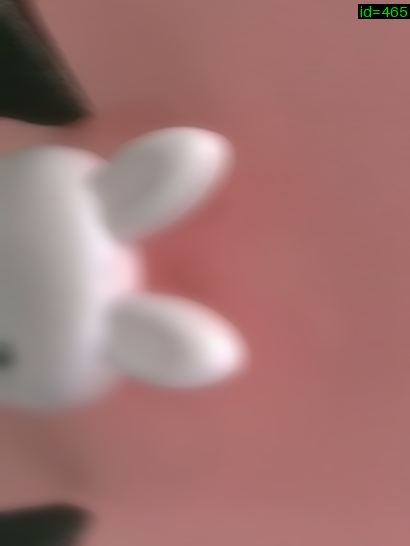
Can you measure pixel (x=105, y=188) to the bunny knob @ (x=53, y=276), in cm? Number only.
1.9
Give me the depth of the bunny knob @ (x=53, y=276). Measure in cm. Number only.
12.3
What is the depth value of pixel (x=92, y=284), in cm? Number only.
12.2
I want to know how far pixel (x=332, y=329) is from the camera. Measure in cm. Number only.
11.3
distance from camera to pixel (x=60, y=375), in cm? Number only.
12.6
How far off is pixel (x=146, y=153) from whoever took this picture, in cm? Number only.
11.4
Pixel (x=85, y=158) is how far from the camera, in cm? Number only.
13.1
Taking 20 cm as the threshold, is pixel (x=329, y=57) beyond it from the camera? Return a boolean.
false
